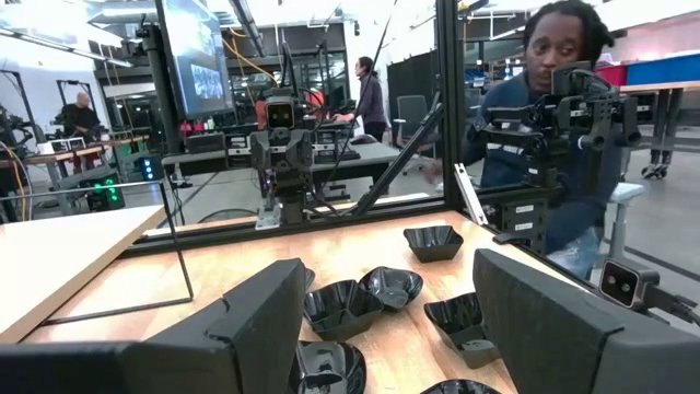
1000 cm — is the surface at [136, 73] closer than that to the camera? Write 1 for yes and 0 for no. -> 1
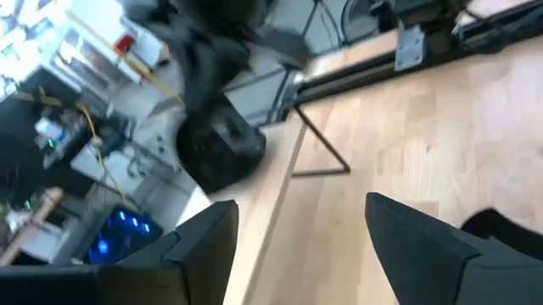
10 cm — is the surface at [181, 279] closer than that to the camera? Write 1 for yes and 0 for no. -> 1
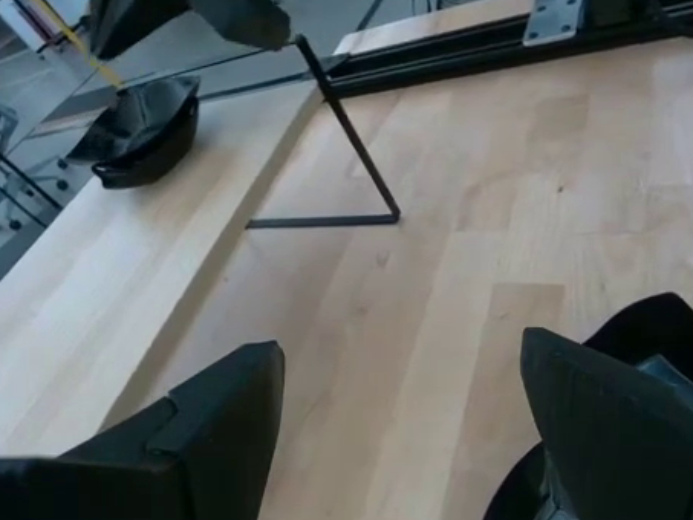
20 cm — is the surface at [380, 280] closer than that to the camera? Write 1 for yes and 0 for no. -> 0
